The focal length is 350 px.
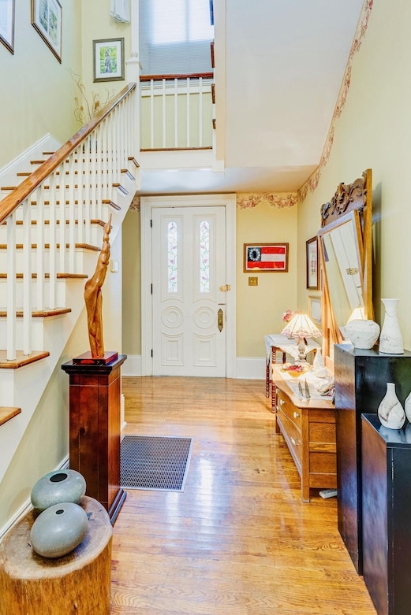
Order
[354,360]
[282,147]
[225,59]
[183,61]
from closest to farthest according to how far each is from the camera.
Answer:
1. [354,360]
2. [225,59]
3. [282,147]
4. [183,61]

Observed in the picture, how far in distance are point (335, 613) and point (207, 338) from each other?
3.22 metres

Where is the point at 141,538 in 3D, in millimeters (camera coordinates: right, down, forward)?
(-319, 1135, 1793)

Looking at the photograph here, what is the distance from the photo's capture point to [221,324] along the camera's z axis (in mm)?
4487

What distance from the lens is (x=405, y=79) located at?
1.63 m

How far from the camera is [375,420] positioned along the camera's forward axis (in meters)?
1.51

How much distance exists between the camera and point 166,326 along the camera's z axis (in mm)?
4536

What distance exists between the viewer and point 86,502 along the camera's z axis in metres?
1.58

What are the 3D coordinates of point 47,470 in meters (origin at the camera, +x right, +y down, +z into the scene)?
(-0.84, 0.86, 1.87)

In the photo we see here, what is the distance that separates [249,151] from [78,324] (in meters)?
2.16

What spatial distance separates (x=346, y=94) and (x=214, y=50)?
3.24 ft

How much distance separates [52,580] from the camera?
120 cm

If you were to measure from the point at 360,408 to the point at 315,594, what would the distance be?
76 centimetres

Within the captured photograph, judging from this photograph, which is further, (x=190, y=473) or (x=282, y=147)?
(x=282, y=147)

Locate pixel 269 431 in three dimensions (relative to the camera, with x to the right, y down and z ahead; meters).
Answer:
(0.52, 1.02, 2.99)

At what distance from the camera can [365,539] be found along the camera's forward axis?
1551 mm

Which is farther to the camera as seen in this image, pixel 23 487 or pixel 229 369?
pixel 229 369

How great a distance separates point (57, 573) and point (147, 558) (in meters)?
0.57

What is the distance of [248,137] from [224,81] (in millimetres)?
523

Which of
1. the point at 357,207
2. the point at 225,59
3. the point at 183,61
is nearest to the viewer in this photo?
the point at 357,207

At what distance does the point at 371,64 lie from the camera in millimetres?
2001

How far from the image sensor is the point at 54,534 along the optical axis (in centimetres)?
123

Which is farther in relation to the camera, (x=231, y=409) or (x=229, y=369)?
(x=229, y=369)
